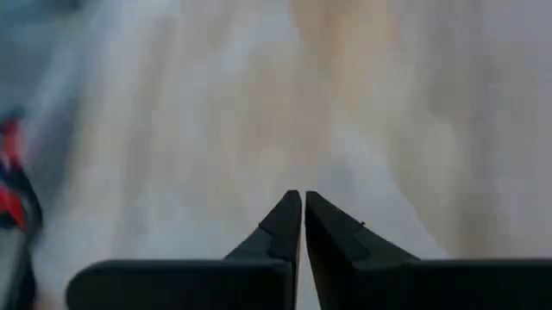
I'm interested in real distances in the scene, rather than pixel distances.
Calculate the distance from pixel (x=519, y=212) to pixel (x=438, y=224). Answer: 1.8 inches
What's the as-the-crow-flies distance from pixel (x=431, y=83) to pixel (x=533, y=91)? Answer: 2.3 inches
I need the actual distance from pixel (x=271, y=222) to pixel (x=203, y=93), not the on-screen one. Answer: 8.5 inches
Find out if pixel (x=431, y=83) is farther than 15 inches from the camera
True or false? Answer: false
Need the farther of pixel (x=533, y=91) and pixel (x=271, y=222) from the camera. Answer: pixel (x=533, y=91)
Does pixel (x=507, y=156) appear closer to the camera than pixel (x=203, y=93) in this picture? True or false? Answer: true
